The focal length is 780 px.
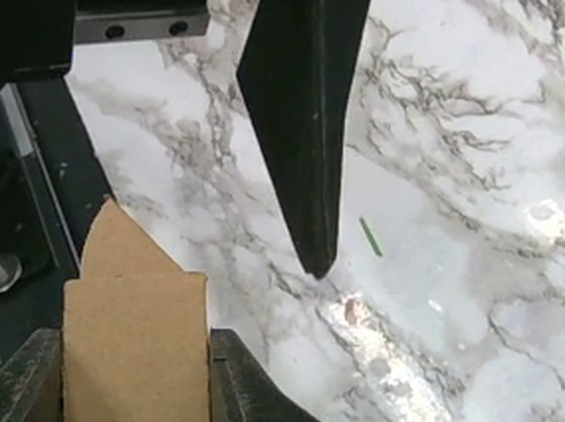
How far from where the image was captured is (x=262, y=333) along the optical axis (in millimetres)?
420

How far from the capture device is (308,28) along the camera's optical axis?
198mm

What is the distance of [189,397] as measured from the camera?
127 millimetres

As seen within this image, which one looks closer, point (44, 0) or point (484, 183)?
point (44, 0)

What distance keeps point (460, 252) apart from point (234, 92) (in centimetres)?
19.5

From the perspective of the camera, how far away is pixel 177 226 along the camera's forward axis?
476 millimetres

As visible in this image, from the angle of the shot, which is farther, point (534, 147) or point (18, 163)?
point (18, 163)

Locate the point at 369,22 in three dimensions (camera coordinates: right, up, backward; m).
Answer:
(0.057, 0.127, -0.548)

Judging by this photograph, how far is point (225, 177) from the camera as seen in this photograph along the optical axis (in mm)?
492

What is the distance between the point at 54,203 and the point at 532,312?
302 mm

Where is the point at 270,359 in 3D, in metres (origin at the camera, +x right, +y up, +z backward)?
(-0.007, -0.078, -0.410)

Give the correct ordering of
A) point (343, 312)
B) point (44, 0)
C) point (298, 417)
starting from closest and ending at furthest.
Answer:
point (298, 417)
point (44, 0)
point (343, 312)

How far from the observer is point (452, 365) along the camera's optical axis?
1.285ft

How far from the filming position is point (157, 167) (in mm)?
509

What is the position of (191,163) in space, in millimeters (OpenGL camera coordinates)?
(-60, 31, -505)

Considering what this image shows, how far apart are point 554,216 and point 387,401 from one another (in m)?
0.134

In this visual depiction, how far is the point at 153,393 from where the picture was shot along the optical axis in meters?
0.127

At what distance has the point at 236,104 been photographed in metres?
0.529

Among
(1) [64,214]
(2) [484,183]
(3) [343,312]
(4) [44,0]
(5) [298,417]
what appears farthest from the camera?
(1) [64,214]

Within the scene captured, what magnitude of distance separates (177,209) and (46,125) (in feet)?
0.472

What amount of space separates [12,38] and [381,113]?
1.053 feet

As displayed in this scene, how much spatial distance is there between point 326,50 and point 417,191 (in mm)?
270

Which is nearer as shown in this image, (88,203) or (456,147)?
(456,147)
